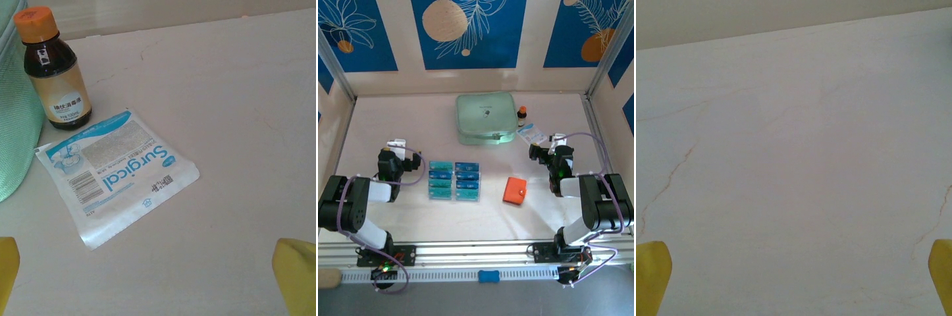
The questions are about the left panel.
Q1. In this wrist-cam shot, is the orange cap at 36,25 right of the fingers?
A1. No

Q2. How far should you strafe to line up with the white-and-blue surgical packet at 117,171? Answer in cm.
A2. left by 2

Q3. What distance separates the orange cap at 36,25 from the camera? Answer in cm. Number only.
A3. 18

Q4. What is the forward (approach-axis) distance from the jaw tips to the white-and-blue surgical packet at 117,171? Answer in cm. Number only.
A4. 11

